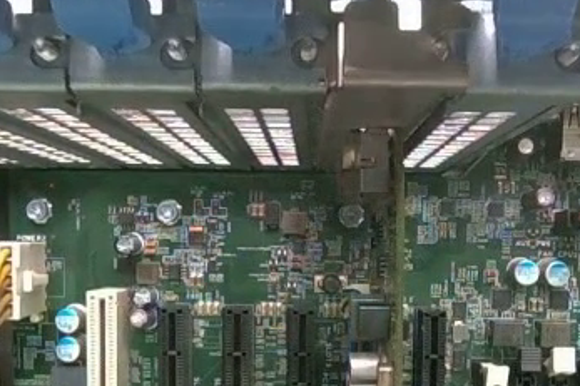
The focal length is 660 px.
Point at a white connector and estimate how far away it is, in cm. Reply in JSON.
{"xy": [29, 254], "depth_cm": 19.8}
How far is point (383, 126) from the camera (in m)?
0.130
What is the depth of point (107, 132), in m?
0.142
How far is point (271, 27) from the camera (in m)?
0.094
